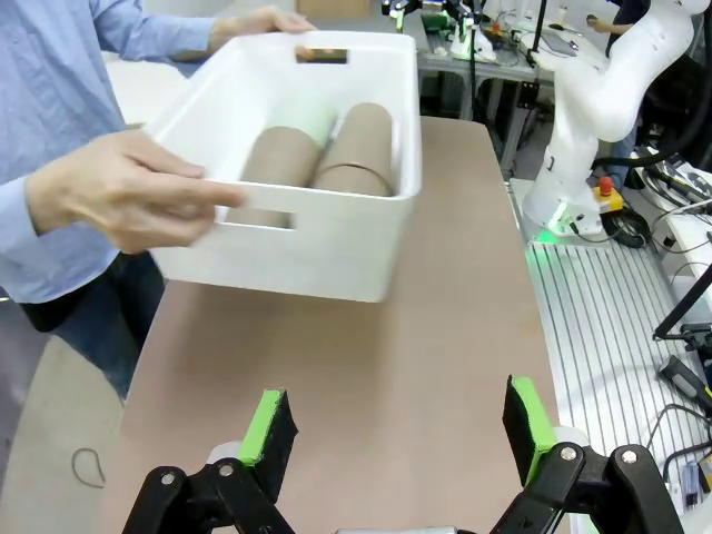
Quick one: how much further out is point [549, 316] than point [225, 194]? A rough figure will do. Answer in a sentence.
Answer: That's about 21 inches.
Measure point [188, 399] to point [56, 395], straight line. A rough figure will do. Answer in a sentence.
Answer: That's roughly 47 inches.
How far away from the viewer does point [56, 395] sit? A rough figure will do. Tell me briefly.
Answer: About 48 inches.
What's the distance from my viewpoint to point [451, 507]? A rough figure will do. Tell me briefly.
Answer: Maybe 17 inches.
